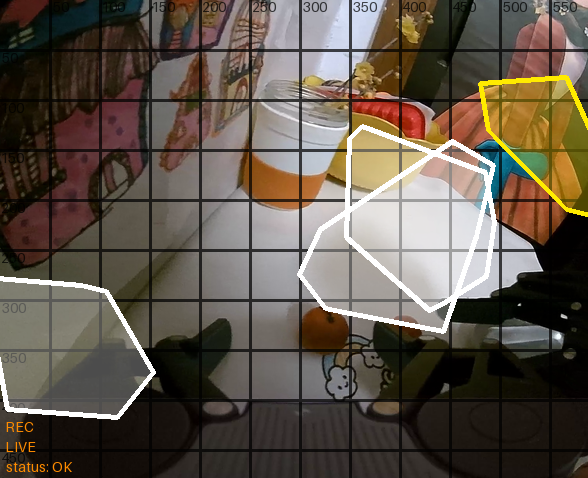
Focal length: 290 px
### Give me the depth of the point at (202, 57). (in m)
0.114

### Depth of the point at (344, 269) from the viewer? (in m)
0.236

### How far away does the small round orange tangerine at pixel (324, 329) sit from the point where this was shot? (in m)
0.160

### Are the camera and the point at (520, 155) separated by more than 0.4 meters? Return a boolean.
True

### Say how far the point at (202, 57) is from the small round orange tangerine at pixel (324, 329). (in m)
0.159

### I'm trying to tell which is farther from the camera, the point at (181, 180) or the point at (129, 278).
point at (181, 180)

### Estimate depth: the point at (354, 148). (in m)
0.295

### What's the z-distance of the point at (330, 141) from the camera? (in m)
0.232

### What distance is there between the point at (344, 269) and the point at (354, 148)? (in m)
0.138

